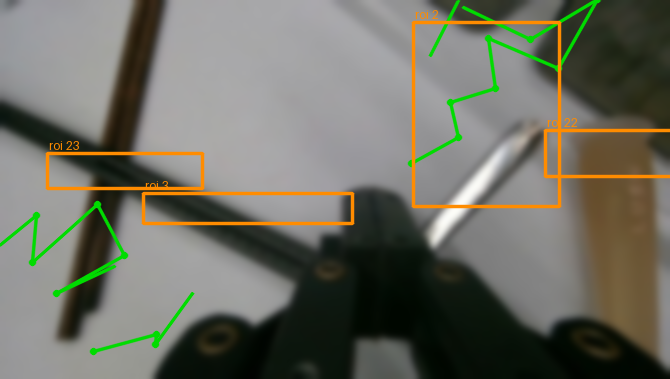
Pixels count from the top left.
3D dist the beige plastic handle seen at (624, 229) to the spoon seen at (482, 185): 4.0cm
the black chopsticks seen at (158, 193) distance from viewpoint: 12.5cm
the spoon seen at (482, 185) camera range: 11.7cm
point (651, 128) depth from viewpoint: 10.5cm
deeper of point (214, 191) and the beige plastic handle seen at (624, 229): point (214, 191)
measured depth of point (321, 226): 11.7cm
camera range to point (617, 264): 9.5cm
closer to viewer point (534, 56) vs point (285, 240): point (285, 240)
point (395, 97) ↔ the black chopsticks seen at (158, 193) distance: 9.6cm
